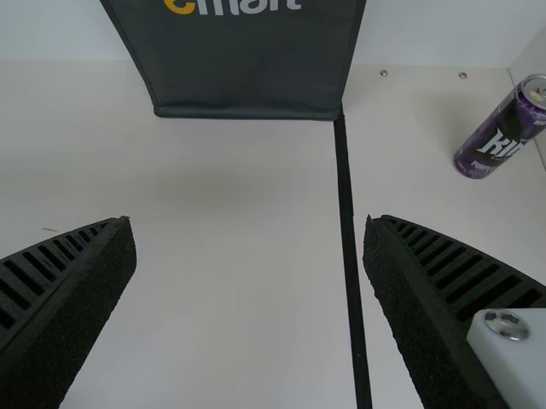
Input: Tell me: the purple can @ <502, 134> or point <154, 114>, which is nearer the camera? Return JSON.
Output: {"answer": "purple can @ <502, 134>"}
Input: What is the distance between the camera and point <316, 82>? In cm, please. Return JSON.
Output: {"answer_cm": 47.7}
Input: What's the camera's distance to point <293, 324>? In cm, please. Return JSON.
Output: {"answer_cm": 40.9}
